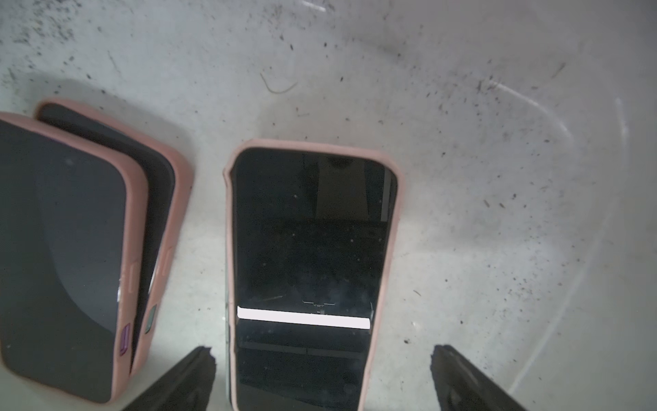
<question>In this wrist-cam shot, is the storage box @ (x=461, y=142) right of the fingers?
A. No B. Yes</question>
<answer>B</answer>
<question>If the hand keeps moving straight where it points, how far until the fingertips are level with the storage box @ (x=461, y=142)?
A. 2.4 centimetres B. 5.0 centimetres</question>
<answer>B</answer>
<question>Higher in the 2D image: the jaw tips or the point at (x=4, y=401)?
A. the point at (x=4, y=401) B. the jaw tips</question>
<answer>B</answer>
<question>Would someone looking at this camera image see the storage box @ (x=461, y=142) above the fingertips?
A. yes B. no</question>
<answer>A</answer>
